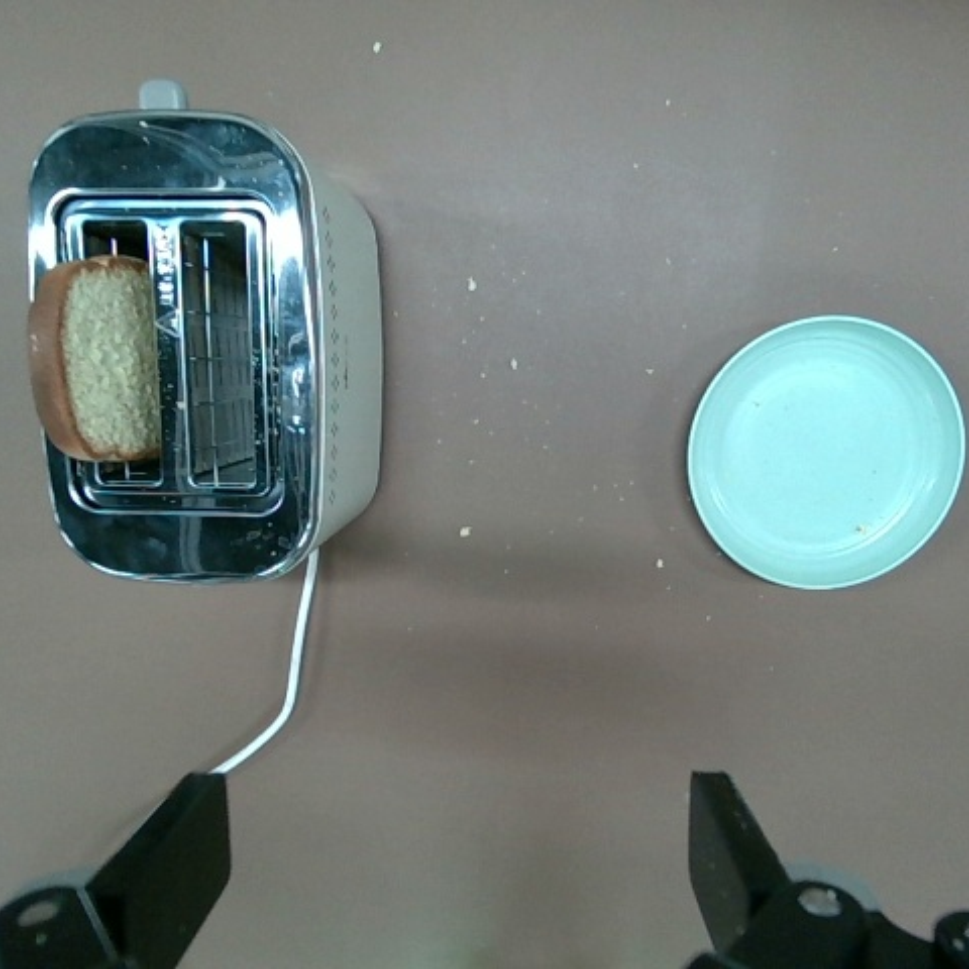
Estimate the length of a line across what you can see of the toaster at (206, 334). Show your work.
Actual span ≈ 24.1 cm
Opposite edges: (196, 111), (219, 579)
Span in the image = √((219 − 196)² + (579 − 111)²) = 469 px
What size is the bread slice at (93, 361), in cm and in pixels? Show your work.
Actual span ≈ 10.0 cm
Opposite edges: (89, 259), (97, 461)
Span in the image = √((97 − 89)² + (461 − 259)²) = 202 px
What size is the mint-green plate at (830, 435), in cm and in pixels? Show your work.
Actual span ≈ 19.7 cm
Opposite edges: (689, 453), (963, 453)
Span in the image = 963 − 689 = 274 px
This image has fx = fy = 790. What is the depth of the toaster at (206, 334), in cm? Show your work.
Distance = focal length × actual span ÷ span in the image = 790 × 24.1 ÷ 469 = 40.6 cm
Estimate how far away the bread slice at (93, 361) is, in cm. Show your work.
Distance = focal length × actual span ÷ span in the image = 790 × 10.0 ÷ 202 = 39.1 cm
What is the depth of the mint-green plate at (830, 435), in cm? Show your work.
Distance = focal length × actual span ÷ span in the image = 790 × 19.7 ÷ 274 = 56.8 cm
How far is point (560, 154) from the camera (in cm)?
55.4
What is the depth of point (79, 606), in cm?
62.5
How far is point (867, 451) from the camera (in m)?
0.573
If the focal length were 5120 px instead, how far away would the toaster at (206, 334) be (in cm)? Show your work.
Distance = focal length × actual span ÷ span in the image = 5120 × 24.1 ÷ 469 = 263.1 cm
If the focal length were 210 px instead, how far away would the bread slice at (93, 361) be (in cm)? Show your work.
Distance = focal length × actual span ÷ span in the image = 210 × 10.0 ÷ 202 = 10.4 cm
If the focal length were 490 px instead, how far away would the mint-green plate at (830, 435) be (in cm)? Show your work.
Distance = focal length × actual span ÷ span in the image = 490 × 19.7 ÷ 274 = 35.2 cm
